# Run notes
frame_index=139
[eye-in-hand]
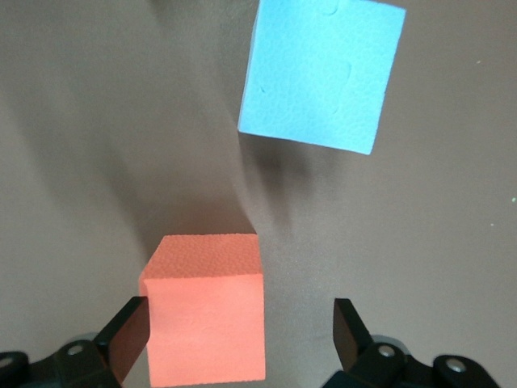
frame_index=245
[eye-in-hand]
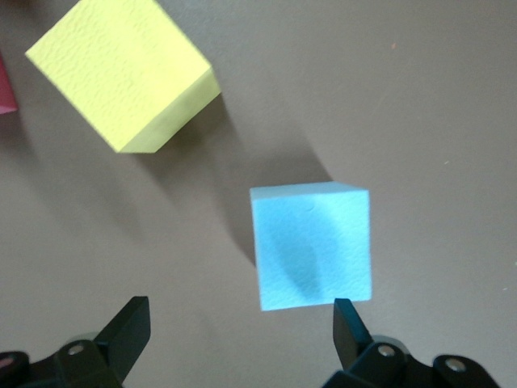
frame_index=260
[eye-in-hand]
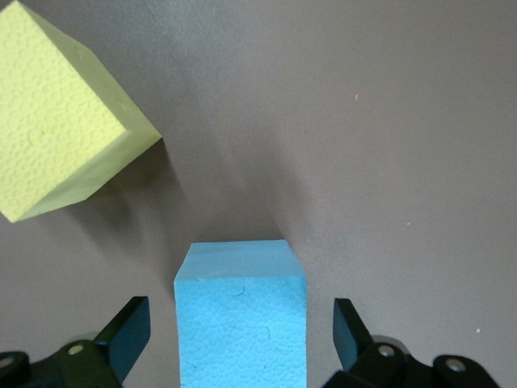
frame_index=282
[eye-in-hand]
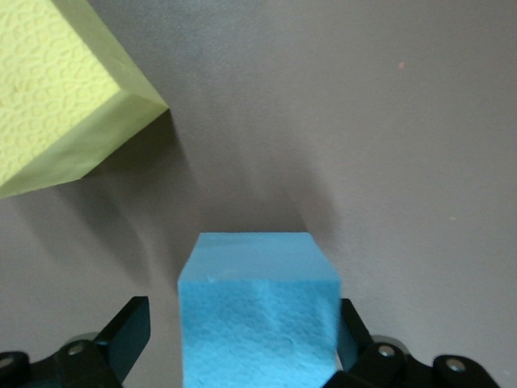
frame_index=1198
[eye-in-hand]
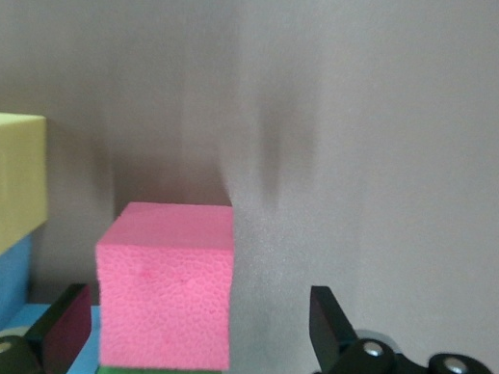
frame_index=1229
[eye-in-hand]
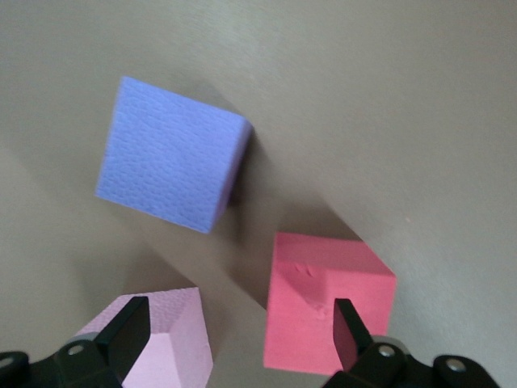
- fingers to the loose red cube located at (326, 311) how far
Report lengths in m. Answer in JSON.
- {"answer_m": 0.044}
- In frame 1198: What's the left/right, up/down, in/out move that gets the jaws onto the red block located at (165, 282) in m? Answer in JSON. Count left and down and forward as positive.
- {"left_m": 0.012, "down_m": -0.019, "forward_m": -0.018}
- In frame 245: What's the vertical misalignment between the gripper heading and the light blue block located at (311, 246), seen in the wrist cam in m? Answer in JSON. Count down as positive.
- {"down_m": -0.037}
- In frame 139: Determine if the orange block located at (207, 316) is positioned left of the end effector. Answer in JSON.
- {"answer": true}
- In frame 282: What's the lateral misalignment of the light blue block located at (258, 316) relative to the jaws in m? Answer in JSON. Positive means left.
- {"left_m": -0.010}
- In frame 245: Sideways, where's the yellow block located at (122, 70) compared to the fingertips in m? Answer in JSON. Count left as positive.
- {"left_m": 0.054}
